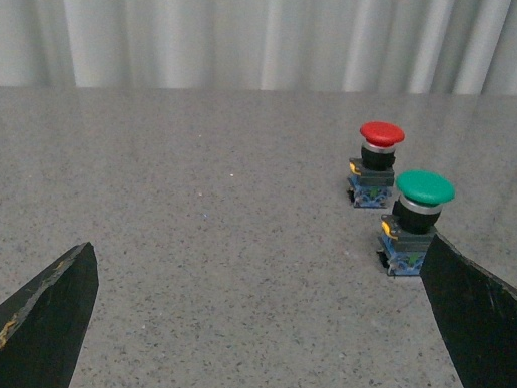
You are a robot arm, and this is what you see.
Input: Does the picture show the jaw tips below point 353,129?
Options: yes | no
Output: yes
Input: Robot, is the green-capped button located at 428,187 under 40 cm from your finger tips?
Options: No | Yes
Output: Yes
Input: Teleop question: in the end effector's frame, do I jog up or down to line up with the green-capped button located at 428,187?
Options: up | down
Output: down
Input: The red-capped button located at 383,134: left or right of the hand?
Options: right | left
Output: right
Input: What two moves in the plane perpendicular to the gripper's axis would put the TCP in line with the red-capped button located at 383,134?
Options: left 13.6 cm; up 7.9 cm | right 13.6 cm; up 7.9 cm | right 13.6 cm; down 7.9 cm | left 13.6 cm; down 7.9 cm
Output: right 13.6 cm; down 7.9 cm
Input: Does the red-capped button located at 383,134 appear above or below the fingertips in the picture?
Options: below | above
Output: above
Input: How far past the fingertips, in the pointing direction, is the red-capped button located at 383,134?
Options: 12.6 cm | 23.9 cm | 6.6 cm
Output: 23.9 cm
